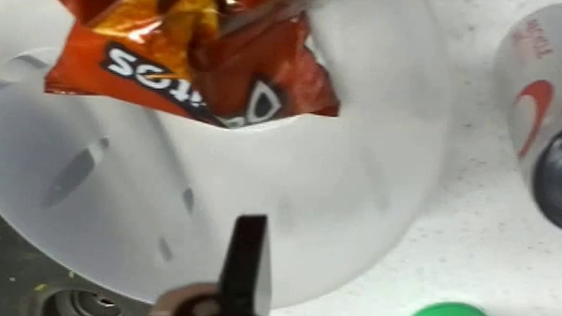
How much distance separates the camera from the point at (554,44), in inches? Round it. Approximately 11 in.
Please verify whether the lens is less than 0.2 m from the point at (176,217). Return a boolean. False
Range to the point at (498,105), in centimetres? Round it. Approximately 33 cm.
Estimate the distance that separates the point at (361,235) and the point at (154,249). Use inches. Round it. Approximately 4 in.
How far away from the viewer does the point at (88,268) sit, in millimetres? Approximately 319 mm.
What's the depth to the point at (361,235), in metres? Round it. Approximately 0.29 m.
